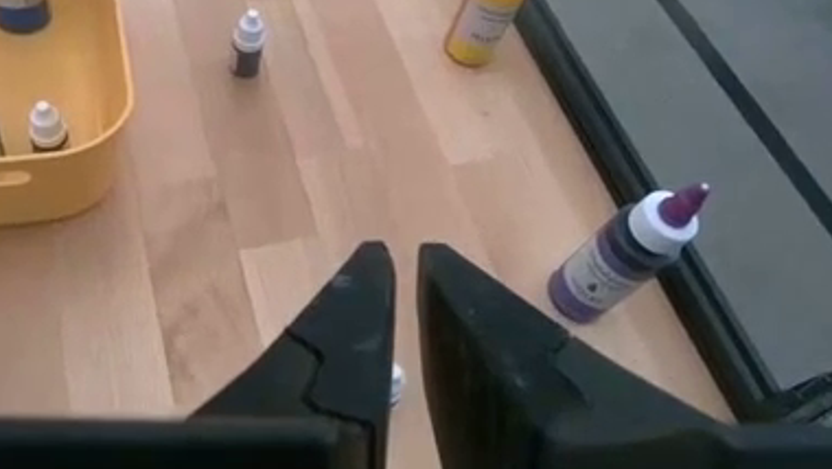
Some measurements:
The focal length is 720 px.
How wide does the hand have to open to take the purple bottle at (x=649, y=231)?
[A] 3.3 centimetres
[B] 5.8 centimetres
[C] 1.1 centimetres
[D] 1.9 centimetres
Answer: [A]
From where this photo was taken, how far away is the purple bottle at (x=649, y=231)?
[A] 32.9 centimetres
[B] 15.8 centimetres
Answer: [A]
